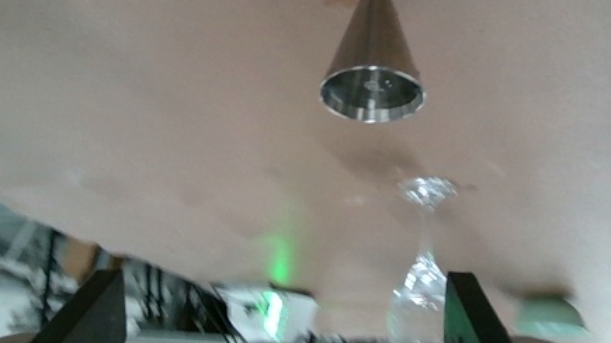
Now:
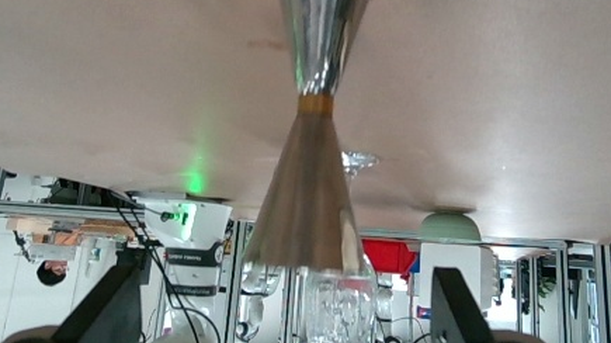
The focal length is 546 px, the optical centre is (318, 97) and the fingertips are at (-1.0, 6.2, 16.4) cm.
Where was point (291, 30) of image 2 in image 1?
out of view
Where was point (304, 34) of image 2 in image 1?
out of view
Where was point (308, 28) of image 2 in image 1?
out of view
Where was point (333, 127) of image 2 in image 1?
[391, 5]
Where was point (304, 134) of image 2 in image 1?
[368, 7]
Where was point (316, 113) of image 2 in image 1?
out of view
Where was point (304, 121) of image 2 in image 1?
out of view
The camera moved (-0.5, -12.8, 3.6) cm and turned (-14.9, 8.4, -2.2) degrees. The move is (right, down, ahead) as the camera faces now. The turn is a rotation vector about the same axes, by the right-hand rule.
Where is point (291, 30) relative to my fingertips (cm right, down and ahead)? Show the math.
Match in image 1: out of view, so can't triangulate
Depth by eye ≈ 22.7 cm
Right of the camera = (x − centre x) × depth ÷ focal length = (291 − 318) × 22.7 ÷ 546 = -1.1 cm
Down from the camera = (y − centre y) × depth ÷ focal length = (30 − 97) × 22.7 ÷ 546 = -2.8 cm
From the fingertips = (right, down, depth) − fingertips = (-1.1, -2.8, 22.7) − (-1.0, 6.2, 16.4) = (-0.1, -9.0, 6.3) cm
Would the fingertips close on that exact spot? no
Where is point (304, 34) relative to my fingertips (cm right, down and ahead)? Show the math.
Match in image 1: out of view, so can't triangulate
Depth by eye ≈ 22.3 cm
Right of the camera = (x − centre x) × depth ÷ focal length = (304 − 318) × 22.3 ÷ 546 = -0.6 cm
Down from the camera = (y − centre y) × depth ÷ focal length = (34 − 97) × 22.3 ÷ 546 = -2.6 cm
From the fingertips = (right, down, depth) − fingertips = (-0.6, -2.6, 22.3) − (-1.0, 6.2, 16.4) = (0.4, -8.8, 5.9) cm
Would the fingertips close on that exact spot? no
